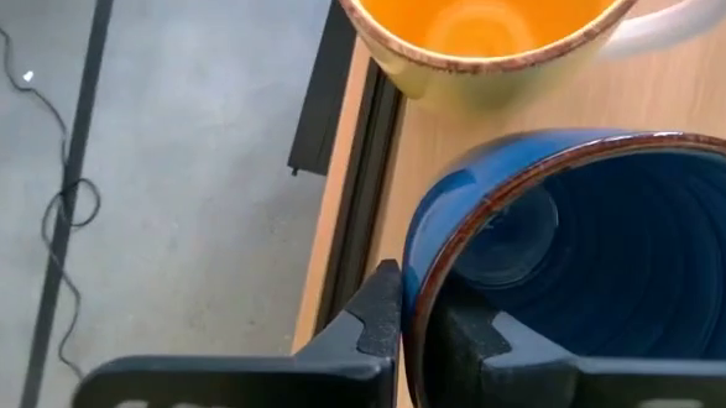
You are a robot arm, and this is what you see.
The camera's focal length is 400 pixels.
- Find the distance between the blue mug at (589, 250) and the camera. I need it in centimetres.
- about 12.6 centimetres
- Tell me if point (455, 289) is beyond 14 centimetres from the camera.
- no
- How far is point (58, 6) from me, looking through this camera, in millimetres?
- about 1447 millimetres
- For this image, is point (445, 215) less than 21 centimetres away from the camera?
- yes
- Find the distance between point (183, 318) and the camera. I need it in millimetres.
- about 1239 millimetres
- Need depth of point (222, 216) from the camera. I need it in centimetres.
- about 122.9 centimetres
